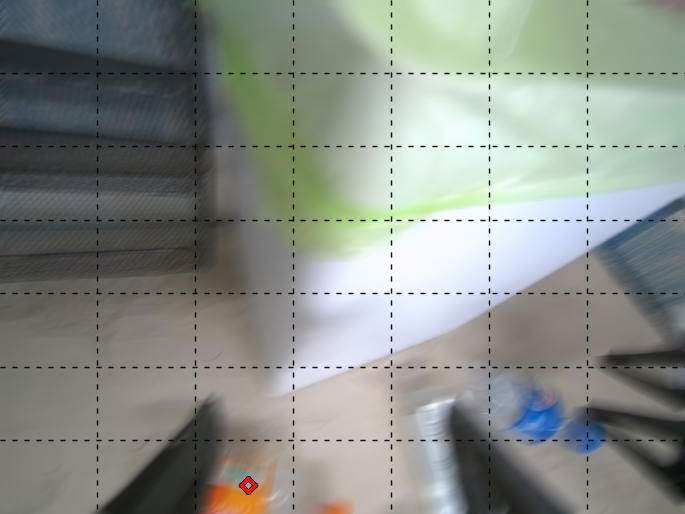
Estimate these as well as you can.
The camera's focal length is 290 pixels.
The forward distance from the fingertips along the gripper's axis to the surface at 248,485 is 5.6 cm.
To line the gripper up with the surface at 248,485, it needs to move 6.0 cm to the left.
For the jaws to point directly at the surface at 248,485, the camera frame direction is down.
